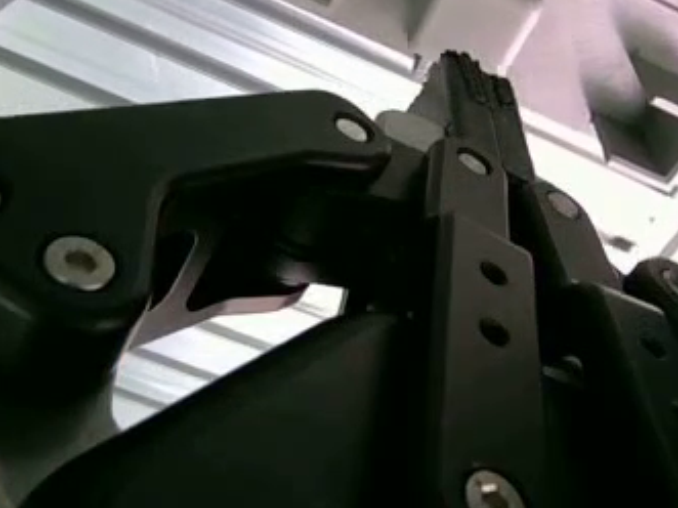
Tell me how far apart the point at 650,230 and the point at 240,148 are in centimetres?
36.0

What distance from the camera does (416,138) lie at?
13.8cm

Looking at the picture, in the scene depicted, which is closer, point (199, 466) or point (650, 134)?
point (199, 466)

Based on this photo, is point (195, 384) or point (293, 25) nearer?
point (293, 25)

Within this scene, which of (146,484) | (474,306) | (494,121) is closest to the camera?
(146,484)

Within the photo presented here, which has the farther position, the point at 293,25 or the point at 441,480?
the point at 293,25

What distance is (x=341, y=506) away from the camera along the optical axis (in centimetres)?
6.9

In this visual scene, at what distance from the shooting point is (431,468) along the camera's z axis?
0.07 metres

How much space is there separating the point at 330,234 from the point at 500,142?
0.04 meters

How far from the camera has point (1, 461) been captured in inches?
2.81

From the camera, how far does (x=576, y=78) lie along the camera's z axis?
35.9 centimetres

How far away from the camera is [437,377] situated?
7.6 cm

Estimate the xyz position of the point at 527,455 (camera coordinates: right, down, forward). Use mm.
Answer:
(17, 17, 72)

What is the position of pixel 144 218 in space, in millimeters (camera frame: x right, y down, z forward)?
(-20, -4, 84)

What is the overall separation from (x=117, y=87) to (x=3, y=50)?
5.6 centimetres

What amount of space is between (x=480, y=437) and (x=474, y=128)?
0.08m

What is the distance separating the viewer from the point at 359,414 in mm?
78

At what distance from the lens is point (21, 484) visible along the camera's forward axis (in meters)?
0.07

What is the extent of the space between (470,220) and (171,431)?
0.05m

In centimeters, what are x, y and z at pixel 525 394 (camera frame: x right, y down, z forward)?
(1.8, 1.3, 7.9)

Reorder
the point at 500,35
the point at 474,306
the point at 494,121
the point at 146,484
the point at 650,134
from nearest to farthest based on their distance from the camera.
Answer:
the point at 146,484
the point at 474,306
the point at 494,121
the point at 500,35
the point at 650,134

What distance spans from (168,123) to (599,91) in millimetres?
304

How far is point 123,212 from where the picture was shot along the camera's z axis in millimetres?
84
